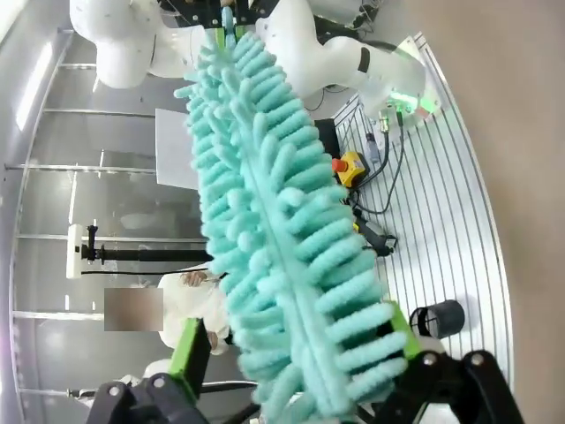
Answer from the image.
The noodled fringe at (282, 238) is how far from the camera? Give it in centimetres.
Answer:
The camera is 13.3 centimetres from the noodled fringe at (282, 238).
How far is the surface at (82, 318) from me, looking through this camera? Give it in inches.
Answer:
The surface at (82, 318) sits about 83.6 inches away.
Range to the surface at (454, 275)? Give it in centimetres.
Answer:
Approximately 61.0 centimetres.
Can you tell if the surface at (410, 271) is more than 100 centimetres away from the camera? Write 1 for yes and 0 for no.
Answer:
0
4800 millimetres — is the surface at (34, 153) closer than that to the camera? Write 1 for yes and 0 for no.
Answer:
1
